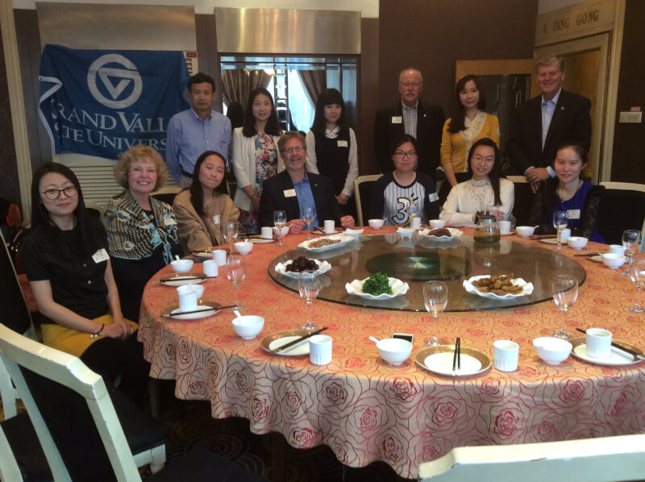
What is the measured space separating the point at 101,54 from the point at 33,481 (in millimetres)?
3956

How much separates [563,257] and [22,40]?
4.46 metres

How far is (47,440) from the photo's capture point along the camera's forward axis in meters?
1.24

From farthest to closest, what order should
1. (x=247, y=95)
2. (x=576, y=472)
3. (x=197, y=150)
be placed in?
(x=247, y=95)
(x=197, y=150)
(x=576, y=472)

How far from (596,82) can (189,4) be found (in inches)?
177

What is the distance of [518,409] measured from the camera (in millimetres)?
1291

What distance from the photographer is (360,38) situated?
5.02 metres

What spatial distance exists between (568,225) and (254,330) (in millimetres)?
2428

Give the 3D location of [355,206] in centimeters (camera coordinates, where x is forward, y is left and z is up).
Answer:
(477, -30, 31)

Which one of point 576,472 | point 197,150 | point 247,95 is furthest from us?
point 247,95

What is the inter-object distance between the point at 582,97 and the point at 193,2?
10.9 feet

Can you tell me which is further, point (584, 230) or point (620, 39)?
point (620, 39)

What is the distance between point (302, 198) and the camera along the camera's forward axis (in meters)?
3.69

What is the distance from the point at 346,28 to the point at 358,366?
4.27 meters

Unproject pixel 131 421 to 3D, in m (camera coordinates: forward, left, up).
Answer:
(1.61, 0.58, -0.55)

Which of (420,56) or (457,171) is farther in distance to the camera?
(420,56)

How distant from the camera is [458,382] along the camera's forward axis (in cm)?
130

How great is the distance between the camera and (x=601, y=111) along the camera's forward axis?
529 cm

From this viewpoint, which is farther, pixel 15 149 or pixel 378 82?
pixel 378 82

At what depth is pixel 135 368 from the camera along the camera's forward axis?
85.7 inches

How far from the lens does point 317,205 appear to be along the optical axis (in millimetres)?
3723

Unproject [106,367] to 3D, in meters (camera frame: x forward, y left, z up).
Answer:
(2.13, 0.86, -0.51)

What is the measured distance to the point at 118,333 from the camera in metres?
2.31
